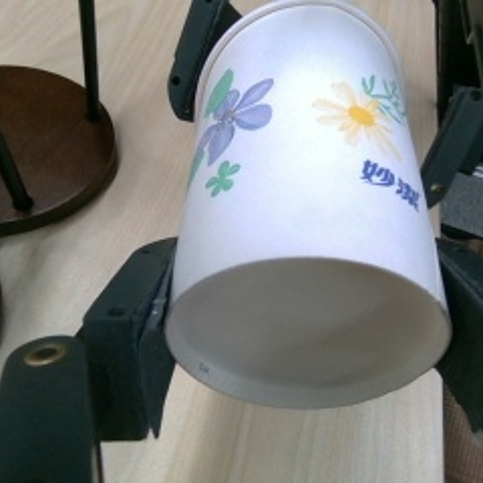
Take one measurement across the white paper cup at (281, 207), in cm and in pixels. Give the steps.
True size ≈ 4.4 cm
Edges: (182, 225), (418, 184)
Apparent size = √((418 − 182)² + (225 − 184)²) = 240 px
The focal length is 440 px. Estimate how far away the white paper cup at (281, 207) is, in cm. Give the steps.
Depth = focal length × true size ÷ apparent size = 440 × 4.4 ÷ 240 = 8.1 cm
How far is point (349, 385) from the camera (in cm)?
8.8
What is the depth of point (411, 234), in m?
0.072
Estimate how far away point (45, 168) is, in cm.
20.7
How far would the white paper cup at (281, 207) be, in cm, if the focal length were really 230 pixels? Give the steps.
Depth = focal length × true size ÷ apparent size = 230 × 4.4 ÷ 240 = 4.2 cm
